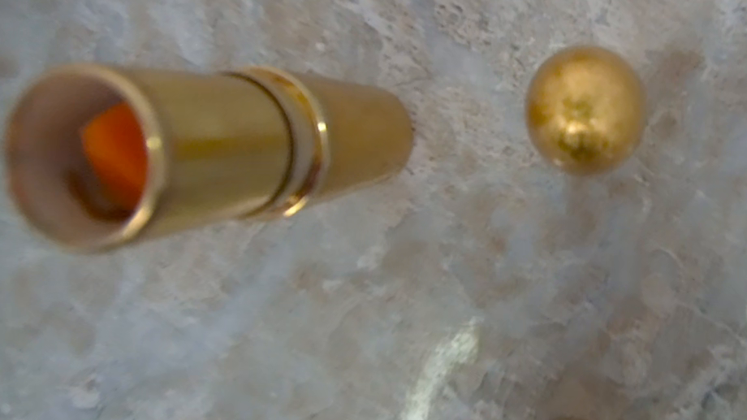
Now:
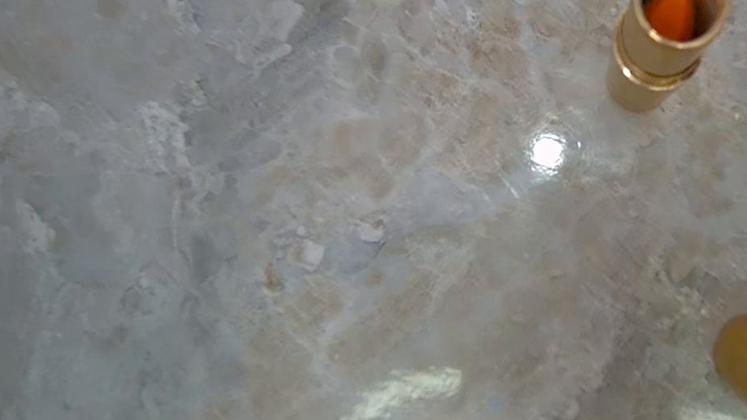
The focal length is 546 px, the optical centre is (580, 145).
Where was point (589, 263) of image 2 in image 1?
[352, 391]
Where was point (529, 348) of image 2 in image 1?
out of view
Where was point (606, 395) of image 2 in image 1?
out of view
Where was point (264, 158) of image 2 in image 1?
out of view
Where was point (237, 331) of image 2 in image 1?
out of view
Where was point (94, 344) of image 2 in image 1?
out of view
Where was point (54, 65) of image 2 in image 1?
out of view
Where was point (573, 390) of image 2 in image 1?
out of view
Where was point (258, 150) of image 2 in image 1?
out of view
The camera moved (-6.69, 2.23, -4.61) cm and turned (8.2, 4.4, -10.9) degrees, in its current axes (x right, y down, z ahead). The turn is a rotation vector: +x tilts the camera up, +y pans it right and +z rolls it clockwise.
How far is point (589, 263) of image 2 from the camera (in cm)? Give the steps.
Same point in image 1: (352, 391)
Lens distortion: small, but non-square pixels can throw off triangulation
Estimated depth ≈ 14.7 cm
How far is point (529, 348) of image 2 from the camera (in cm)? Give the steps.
Same point in image 1: out of view, so can't triangulate
Estimated depth ≈ 14.4 cm
